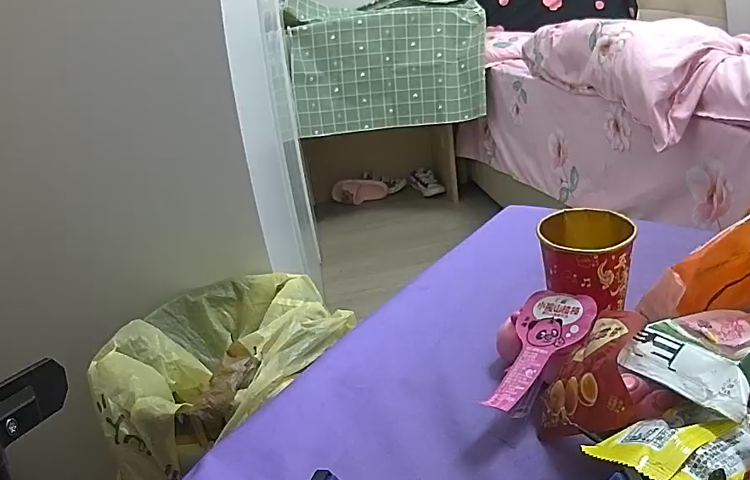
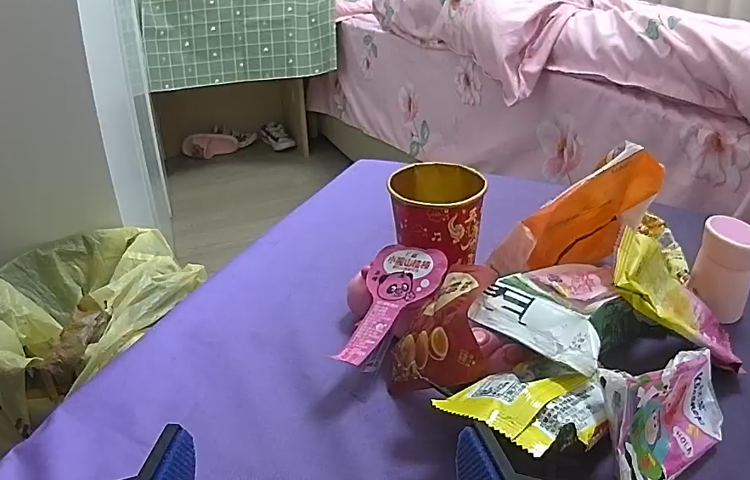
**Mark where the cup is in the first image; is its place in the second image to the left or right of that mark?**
left

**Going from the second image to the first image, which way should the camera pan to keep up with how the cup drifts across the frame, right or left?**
right

